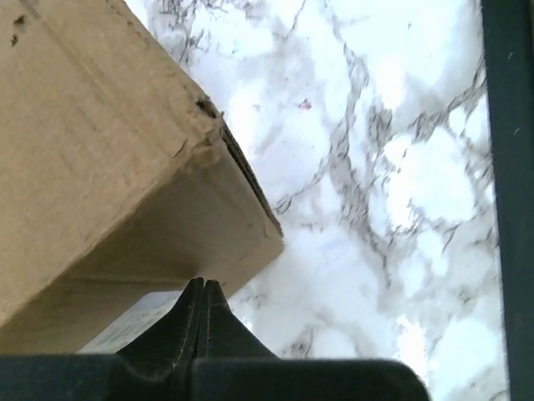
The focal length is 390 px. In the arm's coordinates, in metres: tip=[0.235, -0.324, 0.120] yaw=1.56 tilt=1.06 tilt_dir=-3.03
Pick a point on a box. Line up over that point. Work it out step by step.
Box: at (78, 179)
Where the gripper would land: (246, 297)
Error right in the picture: about -0.007 m
Error up in the picture: about 0.020 m
Picture right, in the arm's axes = (cos(yaw), sin(yaw)) = (cos(1.56), sin(1.56)) = (0.011, 1.000)
Picture up, in the arm's axes = (-sin(yaw), cos(yaw)) = (-1.000, 0.011)
Move = error right * picture right + error up * picture up = -0.007 * (0.011, 1.000) + 0.020 * (-1.000, 0.011) = (-0.020, -0.007) m
Goal = tip + move = (0.235, -0.324) + (-0.020, -0.007) = (0.215, -0.331) m
Distance to move = sqrt((-0.020)^2 + (-0.007)^2) = 0.021 m
Lined up to begin with (within 0.02 m)? 0.021 >= 0.02, so no
